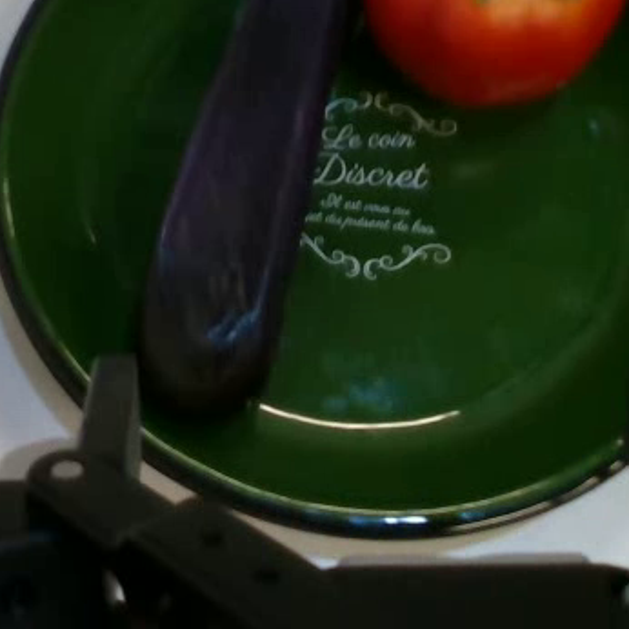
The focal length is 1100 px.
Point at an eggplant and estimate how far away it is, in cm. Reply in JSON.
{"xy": [233, 220], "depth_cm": 30.6}
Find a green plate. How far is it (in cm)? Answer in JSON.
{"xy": [495, 257], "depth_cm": 34.0}
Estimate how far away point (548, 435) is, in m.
0.303
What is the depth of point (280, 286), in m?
0.308
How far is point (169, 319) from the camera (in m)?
0.299
